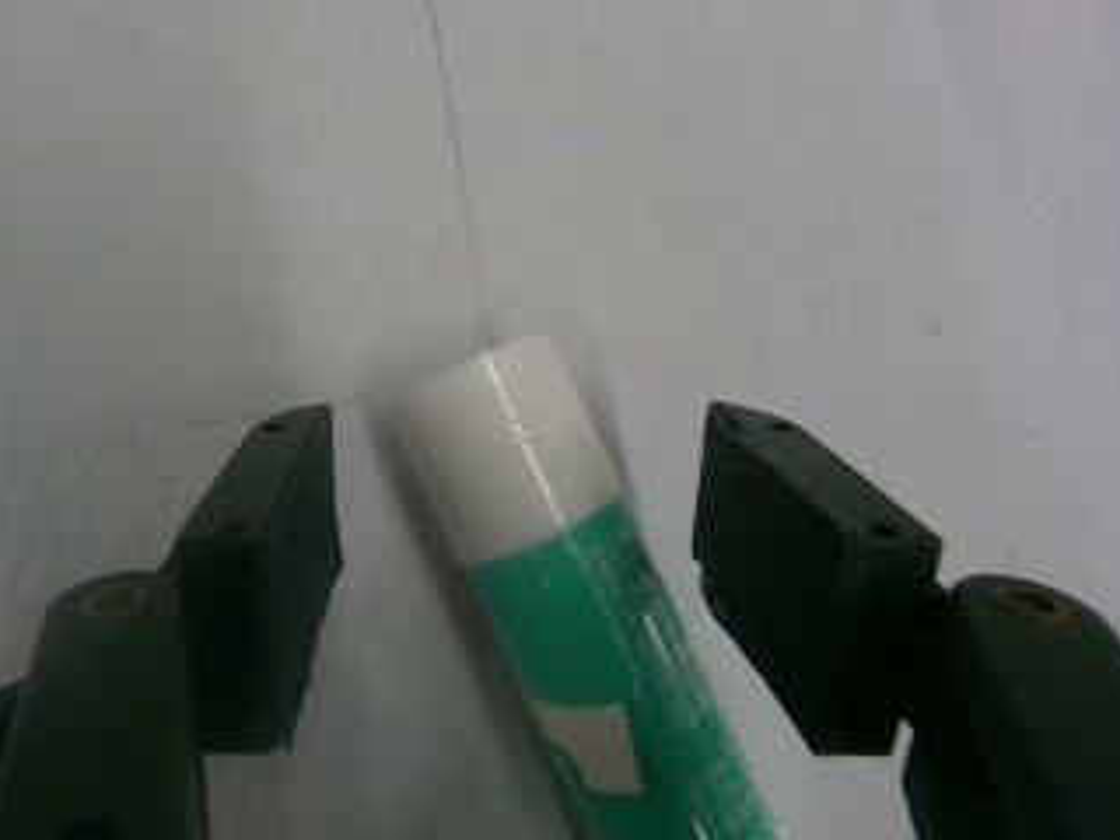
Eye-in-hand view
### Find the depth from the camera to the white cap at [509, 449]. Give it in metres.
0.103 m

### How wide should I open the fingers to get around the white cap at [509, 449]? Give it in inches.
1.0 in

